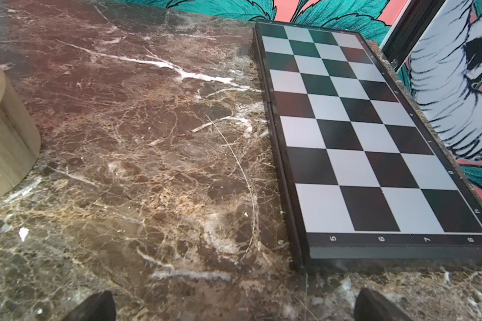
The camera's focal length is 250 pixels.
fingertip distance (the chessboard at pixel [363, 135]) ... 17.6 cm
